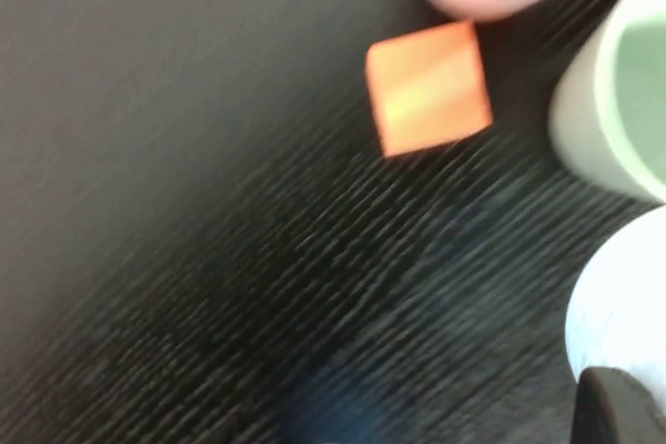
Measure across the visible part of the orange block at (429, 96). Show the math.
Real span ≈ 4.5 cm
Endpoints: (414, 33), (442, 145)
Apparent span = sqrt((442 - 414)^2 + (145 - 33)^2) = 115 px
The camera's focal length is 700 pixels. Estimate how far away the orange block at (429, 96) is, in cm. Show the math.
Distance = focal length * real span / apparent span = 700 * 4.5 / 115 = 27.4 cm
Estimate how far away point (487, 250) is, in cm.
30.3
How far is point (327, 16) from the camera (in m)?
0.301
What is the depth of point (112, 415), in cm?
29.8
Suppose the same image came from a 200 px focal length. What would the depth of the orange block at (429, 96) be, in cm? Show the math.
Distance = focal length * real span / apparent span = 200 * 4.5 / 115 = 7.8 cm
